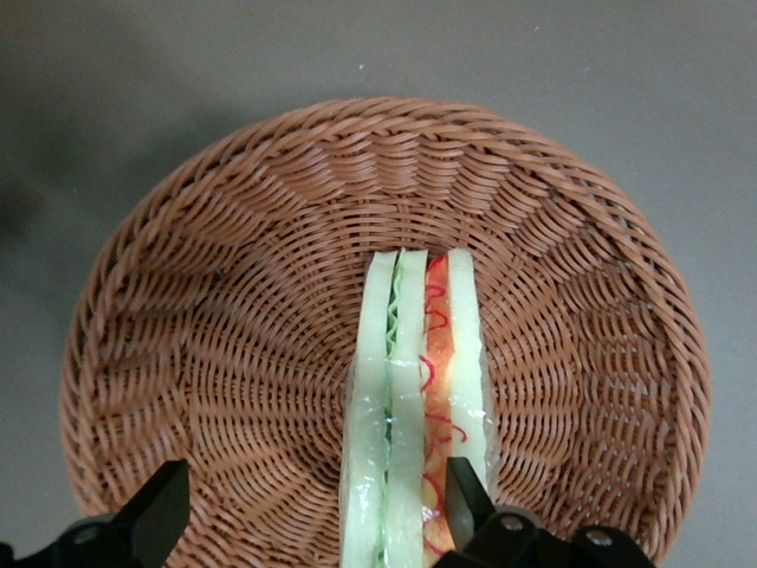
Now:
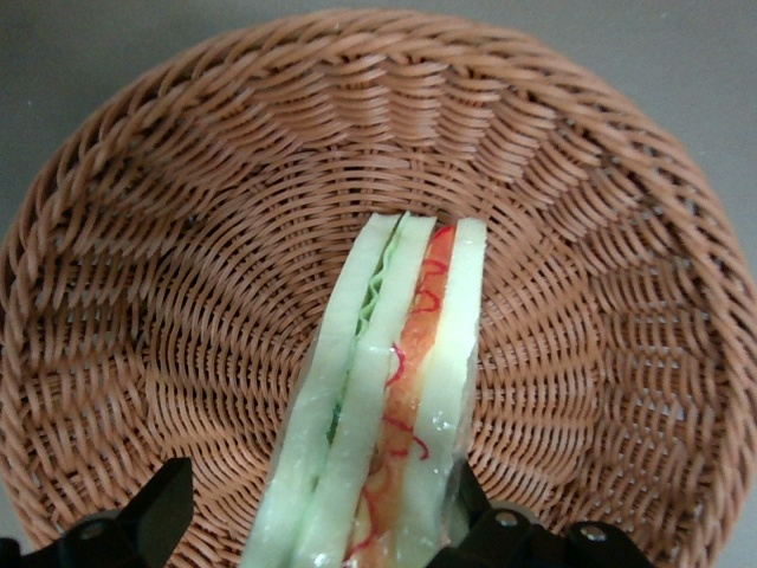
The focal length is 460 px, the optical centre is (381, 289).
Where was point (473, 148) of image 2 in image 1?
[447, 190]
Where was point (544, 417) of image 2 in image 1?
[534, 407]
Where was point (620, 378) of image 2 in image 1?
[594, 366]
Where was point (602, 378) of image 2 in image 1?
[579, 368]
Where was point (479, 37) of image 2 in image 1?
[442, 111]
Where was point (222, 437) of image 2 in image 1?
[260, 457]
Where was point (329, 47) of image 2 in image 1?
[327, 131]
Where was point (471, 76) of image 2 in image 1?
[438, 140]
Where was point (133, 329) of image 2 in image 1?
[176, 371]
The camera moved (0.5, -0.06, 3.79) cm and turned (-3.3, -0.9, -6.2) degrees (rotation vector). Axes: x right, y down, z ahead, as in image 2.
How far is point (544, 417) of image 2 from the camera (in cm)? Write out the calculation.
Same point in image 1: (534, 407)
Lens distortion: small
Without the rotation = (534, 407) rotated by (3.3, 0.9, 6.2) degrees = (528, 396)
Disparity in y = 396 - 417 = -21 px
Pixels from centre = 396 - 289 = 107 px
Depth = (focal length * move down - pixels from centre * move ahead) / disparity = (460 * (-0.06) - 107 * 3.79) / (-21) = (-27.6 - 405.53) / (-21) = -433.13 / (-21) = 20.6 cm
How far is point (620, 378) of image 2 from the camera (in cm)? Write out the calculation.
Same point in image 1: (594, 366)
Lens distortion: small
Without the rotation = (594, 366) rotated by (3.3, 0.9, 6.2) degrees = (593, 362)
Disparity in x = 593 - 620 = -27 px
Pixels from centre = 593 - 381 = 212 px
Depth = (focal length * move right - pixels from centre * move ahead) / disparity = (460 * 0.5 - 212 * 3.79) / (-27) = (230 - 803.48) / (-27) = -573.48 / (-27) = 21.2 cm
